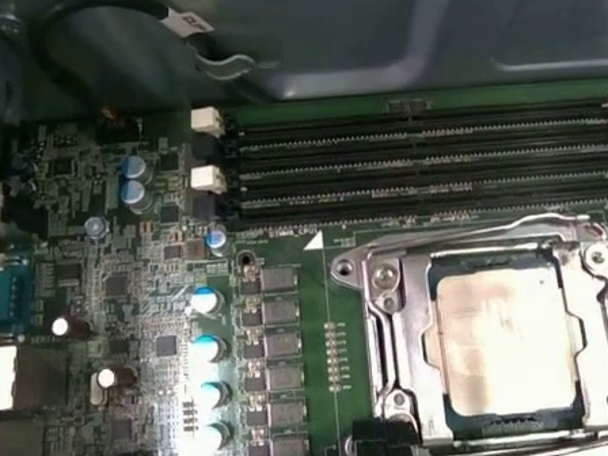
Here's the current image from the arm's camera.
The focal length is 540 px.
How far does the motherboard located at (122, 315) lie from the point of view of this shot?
0.181 m.

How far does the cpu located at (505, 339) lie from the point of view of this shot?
0.161 m.

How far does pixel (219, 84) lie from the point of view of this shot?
0.190 m.

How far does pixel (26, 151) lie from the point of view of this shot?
0.200 m.

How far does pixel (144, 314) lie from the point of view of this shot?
0.181 m.

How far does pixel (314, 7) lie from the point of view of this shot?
0.158 m.

